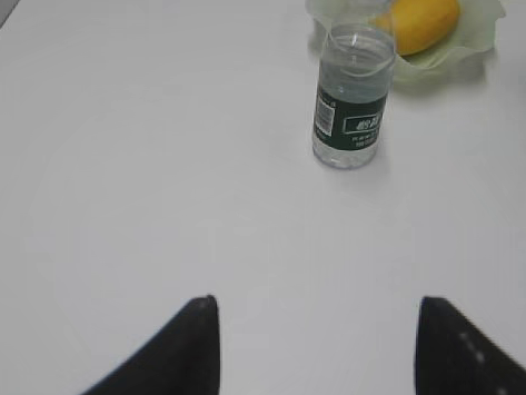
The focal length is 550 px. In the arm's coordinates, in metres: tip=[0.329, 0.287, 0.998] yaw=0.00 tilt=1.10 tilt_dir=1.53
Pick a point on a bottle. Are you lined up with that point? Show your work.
Bottle: at (357, 59)
Going straight down, the gripper lands: below the picture
Gap right in the picture: about 0.046 m
Gap up in the picture: about 0.289 m
Picture right, in the arm's axes = (cos(yaw), sin(yaw)) = (cos(0.00), sin(0.00)) = (1.000, 0.000)
Picture up, in the arm's axes = (-sin(yaw), cos(yaw)) = (0.000, 1.000)
Move = gap right * picture right + gap up * picture up = 0.046 * (1.000, 0.000) + 0.289 * (0.000, 1.000) = (0.046, 0.289) m
New position = tip + move = (0.329, 0.287) + (0.046, 0.289) = (0.375, 0.576) m
Length of the move = sqrt(0.046^2 + 0.289^2) = 0.293 m
Lined up (within 0.02 m)? 0.293 >= 0.02, so no
